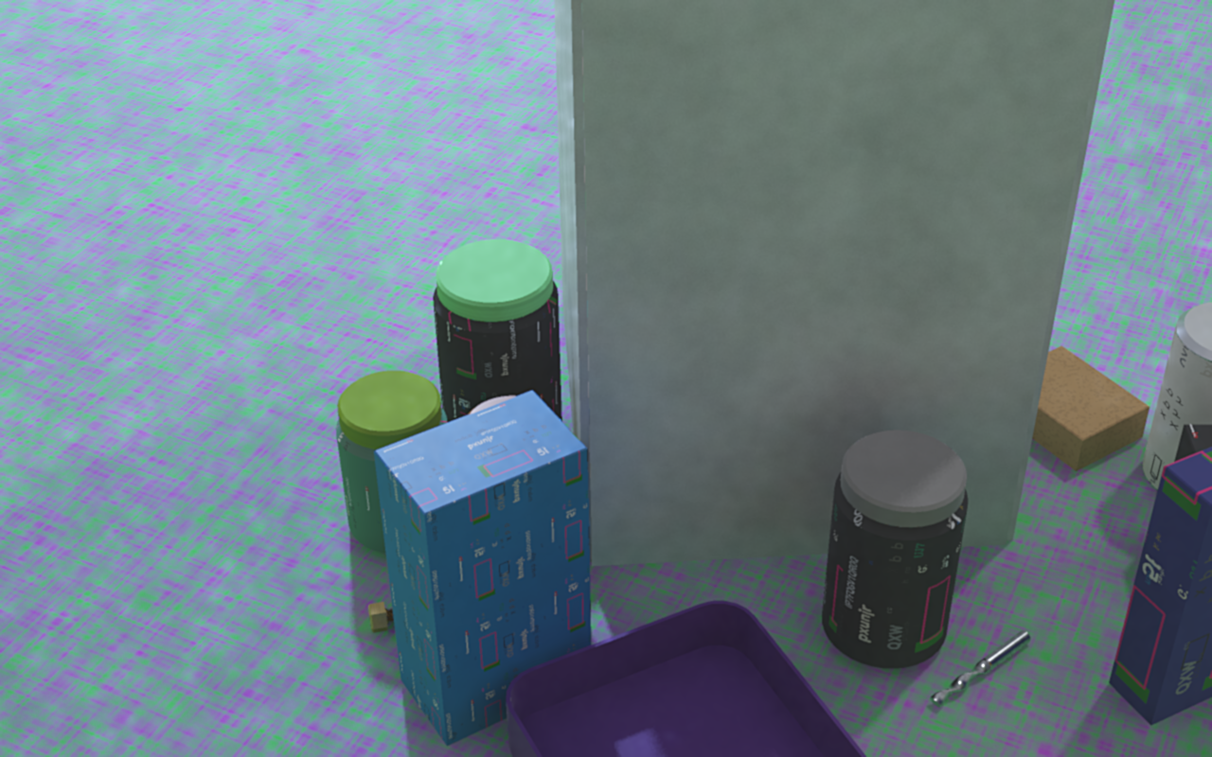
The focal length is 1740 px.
Measured from the camera, the spot at (900, 564) is 96 cm away.
Measured from the camera, the spot at (350, 446) is 105 cm away.
Measured from the camera, the box near (1084, 412) is 116 cm away.
Measured from the camera, the spot at (1128, 197) is 141 cm away.
Measured from the camera, the jar near (894, 549) is 95 cm away.
Measured from the camera, the spot at (653, 388) is 100 cm away.
